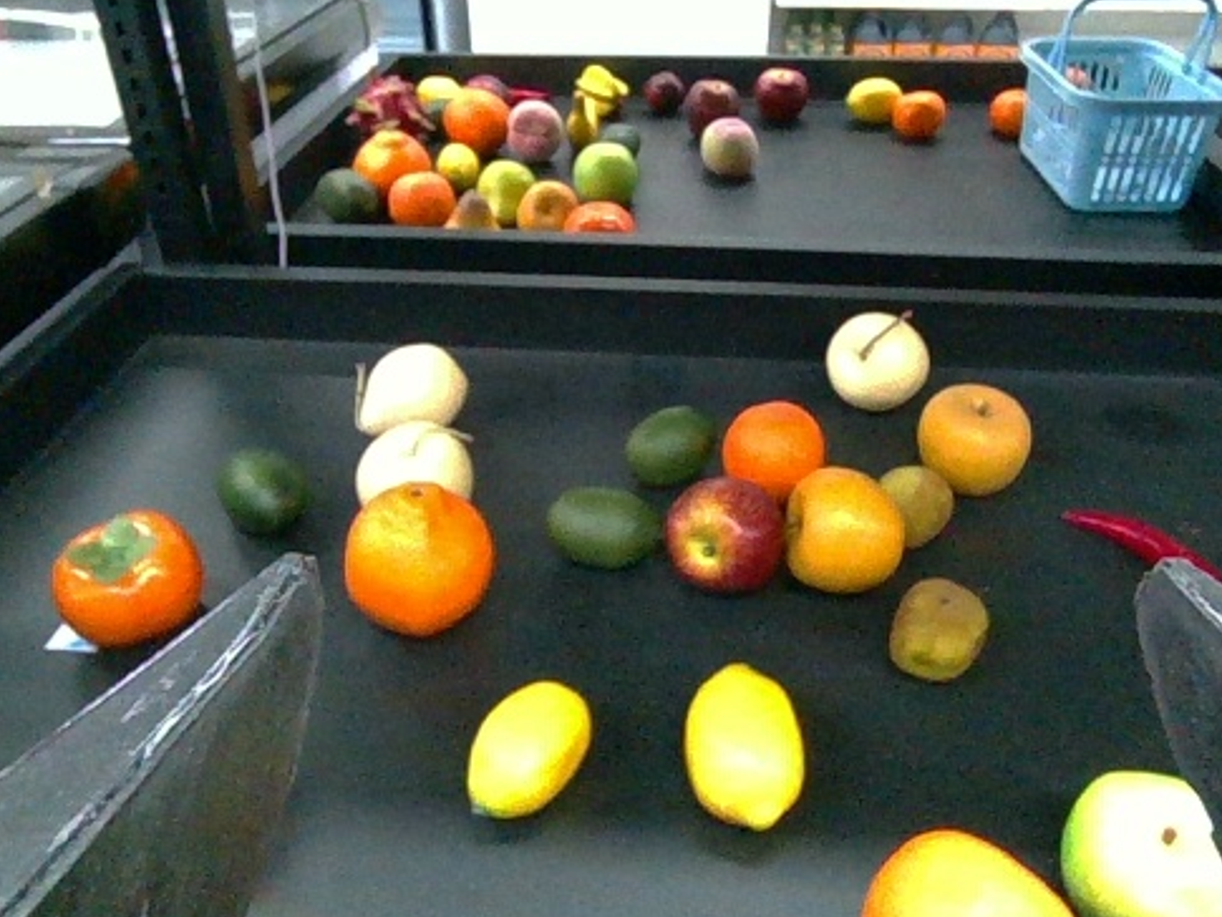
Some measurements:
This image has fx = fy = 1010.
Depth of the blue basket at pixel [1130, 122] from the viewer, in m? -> roughly 1.235 m
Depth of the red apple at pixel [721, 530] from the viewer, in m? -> roughly 0.669 m
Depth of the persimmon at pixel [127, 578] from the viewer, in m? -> roughly 0.628 m
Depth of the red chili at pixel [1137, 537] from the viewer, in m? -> roughly 0.726 m
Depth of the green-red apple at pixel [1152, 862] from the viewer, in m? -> roughly 0.469 m
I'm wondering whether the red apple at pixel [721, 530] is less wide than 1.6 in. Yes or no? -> no
